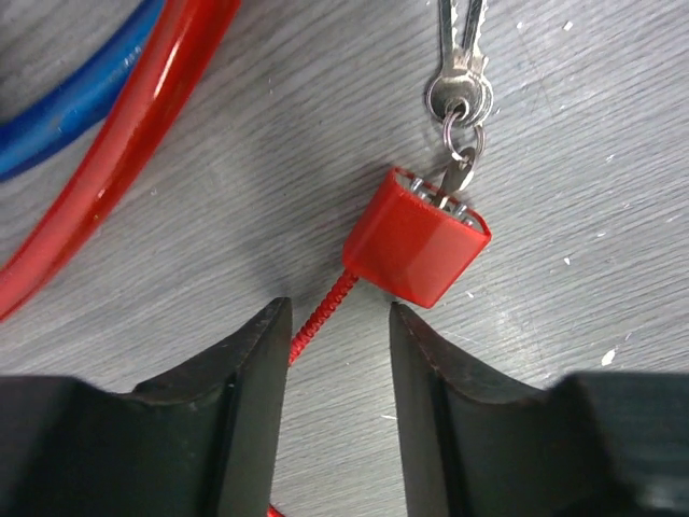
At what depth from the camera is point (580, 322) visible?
16.0 cm

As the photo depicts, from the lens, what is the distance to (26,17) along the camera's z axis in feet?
0.341

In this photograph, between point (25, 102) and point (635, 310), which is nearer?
point (25, 102)

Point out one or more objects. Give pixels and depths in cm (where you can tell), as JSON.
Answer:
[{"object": "thin red cable", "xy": [314, 322]}, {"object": "blue hose", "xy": [64, 108], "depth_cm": 10.6}, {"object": "thick red hose", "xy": [118, 163], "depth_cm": 10.5}, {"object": "silver key", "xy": [459, 176], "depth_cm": 12.2}, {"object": "grey wood-grain table", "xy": [604, 215], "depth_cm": 13.6}]

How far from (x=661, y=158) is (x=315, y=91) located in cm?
10.5

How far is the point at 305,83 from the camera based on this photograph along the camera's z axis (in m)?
0.113

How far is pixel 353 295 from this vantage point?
0.152 meters

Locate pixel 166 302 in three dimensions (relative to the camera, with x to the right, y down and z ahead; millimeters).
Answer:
(-65, 15, 153)

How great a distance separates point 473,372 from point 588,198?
0.082m

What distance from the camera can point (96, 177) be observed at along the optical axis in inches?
4.19

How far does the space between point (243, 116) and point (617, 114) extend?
105 mm

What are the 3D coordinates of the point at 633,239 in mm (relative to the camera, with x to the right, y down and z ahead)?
(97, -7, 141)

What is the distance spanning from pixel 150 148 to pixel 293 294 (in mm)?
69

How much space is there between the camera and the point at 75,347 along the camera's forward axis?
6.49 inches

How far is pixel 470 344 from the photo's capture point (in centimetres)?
16.6

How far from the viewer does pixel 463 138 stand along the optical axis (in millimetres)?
122

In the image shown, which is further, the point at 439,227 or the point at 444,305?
the point at 444,305

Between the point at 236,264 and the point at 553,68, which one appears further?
the point at 236,264
